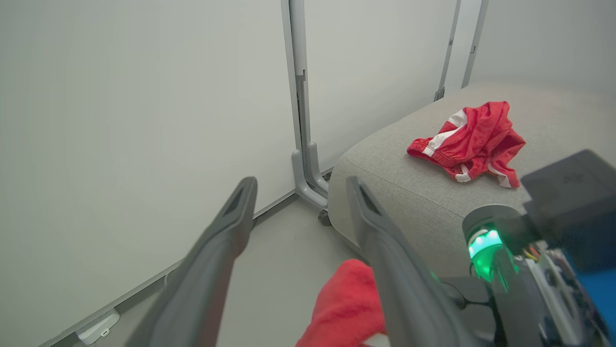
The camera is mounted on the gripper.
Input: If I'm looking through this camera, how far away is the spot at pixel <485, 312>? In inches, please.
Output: Approximately 4.2in
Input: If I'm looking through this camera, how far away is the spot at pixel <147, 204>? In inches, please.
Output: Approximately 22.1in
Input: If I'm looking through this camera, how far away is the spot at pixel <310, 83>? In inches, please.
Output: Approximately 30.2in
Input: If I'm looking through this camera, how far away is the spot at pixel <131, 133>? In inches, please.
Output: Approximately 19.2in
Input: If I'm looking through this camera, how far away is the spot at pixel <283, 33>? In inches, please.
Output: Approximately 25.2in
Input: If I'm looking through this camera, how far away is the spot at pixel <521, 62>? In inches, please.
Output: Approximately 42.8in
